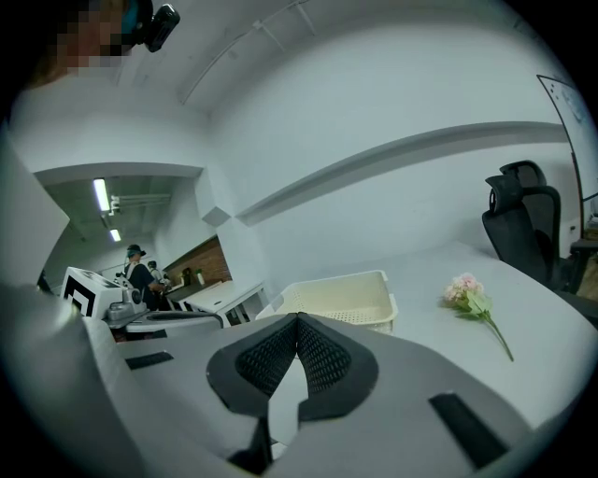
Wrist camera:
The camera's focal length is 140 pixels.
Point x=309, y=202 — depth (centimetres)? 118.1
Point to the basket, then give the depth in centimetres. x=341, y=302, 49.8 cm
